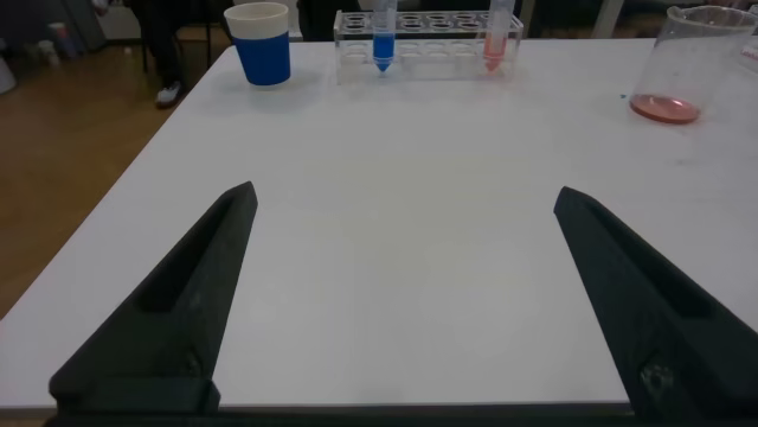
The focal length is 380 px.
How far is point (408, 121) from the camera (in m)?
0.44
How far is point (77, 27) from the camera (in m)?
2.57
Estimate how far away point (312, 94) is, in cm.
49.3
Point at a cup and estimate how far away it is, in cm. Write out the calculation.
Pixel: (264, 57)
Edges: (234, 44), (288, 43)
Apparent span = sqrt((288 - 234)**2 + (44 - 43)**2) = 54 px
Real span ~ 6.4 cm
Depth = focal length * real span / apparent span = 380 * 6.4 / 54 = 45.0 cm
